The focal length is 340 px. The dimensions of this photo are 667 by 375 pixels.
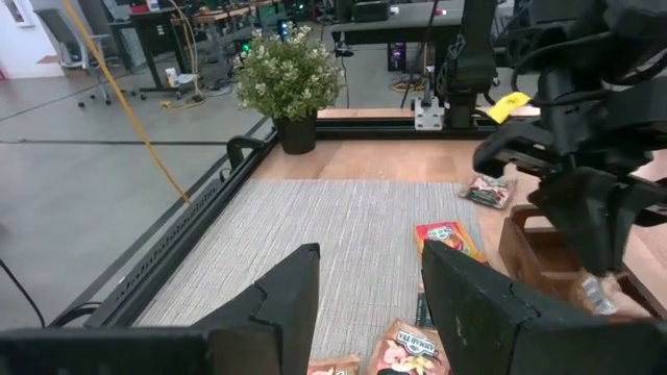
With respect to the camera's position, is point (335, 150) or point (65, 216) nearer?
point (335, 150)

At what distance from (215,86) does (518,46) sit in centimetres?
453.7

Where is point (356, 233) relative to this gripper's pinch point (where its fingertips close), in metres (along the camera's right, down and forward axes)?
(0.017, 0.036, 0.326)

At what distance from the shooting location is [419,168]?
1.844 feet

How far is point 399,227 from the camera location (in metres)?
0.44

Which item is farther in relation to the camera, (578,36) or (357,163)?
(357,163)

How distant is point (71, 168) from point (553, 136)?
345.0cm

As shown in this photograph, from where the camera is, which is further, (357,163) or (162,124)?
(162,124)

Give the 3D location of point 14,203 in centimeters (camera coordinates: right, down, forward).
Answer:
(-226.4, 8.7, 234.7)

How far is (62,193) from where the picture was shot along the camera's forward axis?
242.4cm

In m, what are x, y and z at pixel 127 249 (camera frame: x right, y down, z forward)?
(-1.138, 0.318, 1.826)

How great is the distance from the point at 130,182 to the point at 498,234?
8.825 ft

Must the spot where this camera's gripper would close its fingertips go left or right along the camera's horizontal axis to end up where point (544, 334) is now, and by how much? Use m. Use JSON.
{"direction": "right", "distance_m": 0.022}

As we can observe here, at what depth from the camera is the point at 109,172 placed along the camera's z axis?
103.83 inches

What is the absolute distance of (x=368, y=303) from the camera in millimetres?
344

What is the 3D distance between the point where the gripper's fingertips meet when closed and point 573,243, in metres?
0.23

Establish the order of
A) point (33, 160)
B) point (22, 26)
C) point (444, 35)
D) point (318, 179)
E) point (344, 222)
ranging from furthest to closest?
1. point (22, 26)
2. point (33, 160)
3. point (444, 35)
4. point (318, 179)
5. point (344, 222)

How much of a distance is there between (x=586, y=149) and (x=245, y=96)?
0.47 m

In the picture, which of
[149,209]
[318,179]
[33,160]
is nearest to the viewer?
[318,179]

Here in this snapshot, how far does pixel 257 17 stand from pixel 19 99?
339.9cm

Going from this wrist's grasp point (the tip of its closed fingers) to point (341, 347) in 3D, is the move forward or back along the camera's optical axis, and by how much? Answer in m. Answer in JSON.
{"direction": "forward", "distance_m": 0.195}

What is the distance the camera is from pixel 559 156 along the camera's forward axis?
10.30 inches

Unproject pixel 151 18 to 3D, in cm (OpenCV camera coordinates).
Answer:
(-202.1, -189.6, 365.5)

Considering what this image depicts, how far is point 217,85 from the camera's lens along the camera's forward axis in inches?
171.74

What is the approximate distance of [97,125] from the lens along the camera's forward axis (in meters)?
3.59

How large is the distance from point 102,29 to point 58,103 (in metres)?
1.37

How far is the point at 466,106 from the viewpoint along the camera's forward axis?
24.32 inches
